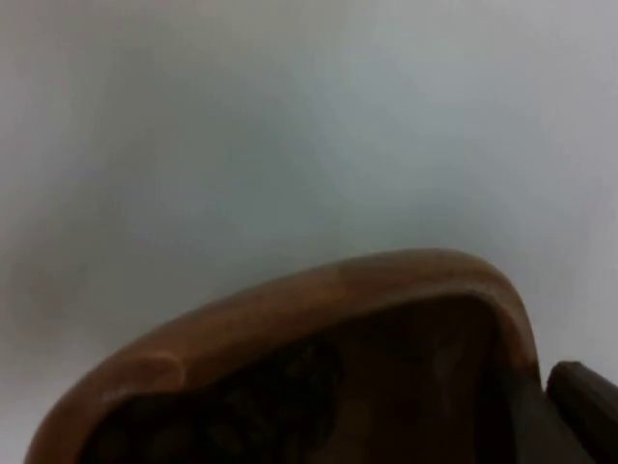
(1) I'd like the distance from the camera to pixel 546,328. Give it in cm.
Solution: Roughly 17.8 cm.
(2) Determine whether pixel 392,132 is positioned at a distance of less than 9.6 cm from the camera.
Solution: no
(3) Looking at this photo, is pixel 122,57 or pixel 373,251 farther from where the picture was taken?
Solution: I think pixel 373,251.
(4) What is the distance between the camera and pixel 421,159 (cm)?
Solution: 16.1 cm.
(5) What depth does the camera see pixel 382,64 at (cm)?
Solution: 15.6 cm or so.
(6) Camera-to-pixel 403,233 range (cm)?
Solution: 15.9 cm, roughly.
